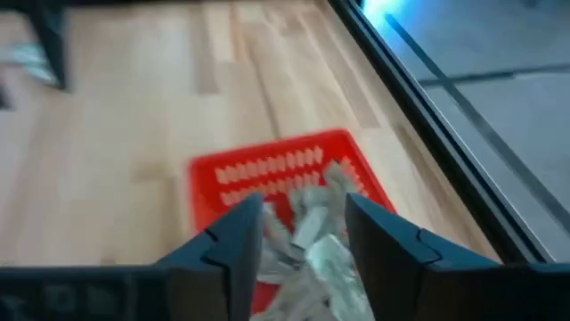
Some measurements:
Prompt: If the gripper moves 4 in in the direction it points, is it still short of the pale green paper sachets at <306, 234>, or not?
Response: no

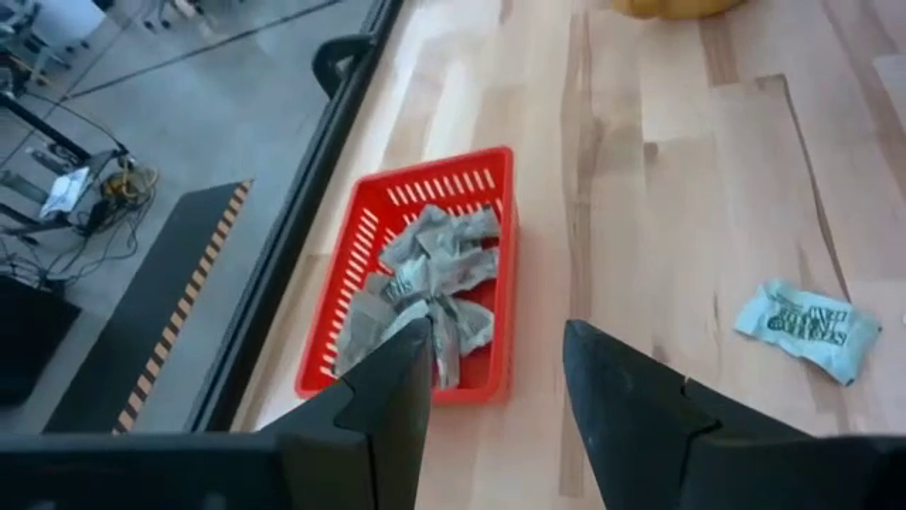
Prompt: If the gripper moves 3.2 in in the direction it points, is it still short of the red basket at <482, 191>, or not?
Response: yes

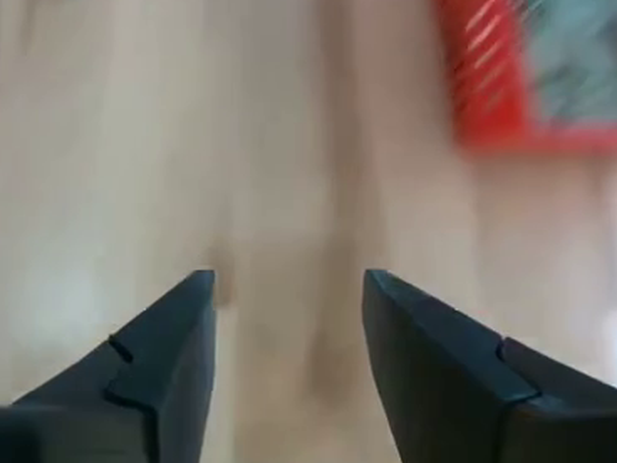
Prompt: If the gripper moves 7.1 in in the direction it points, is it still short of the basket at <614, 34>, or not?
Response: no

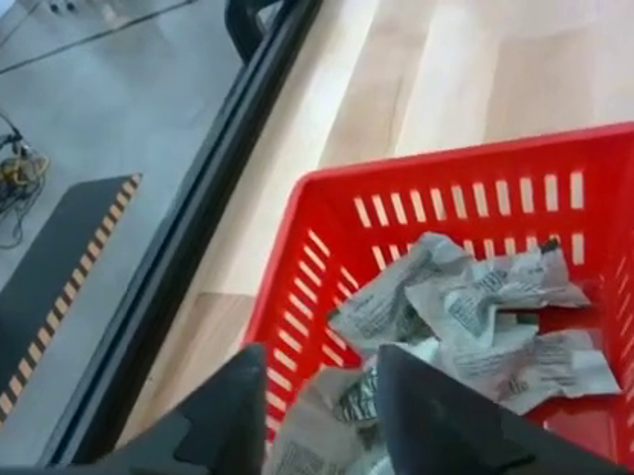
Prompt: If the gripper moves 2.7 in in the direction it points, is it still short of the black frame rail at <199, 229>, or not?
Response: yes

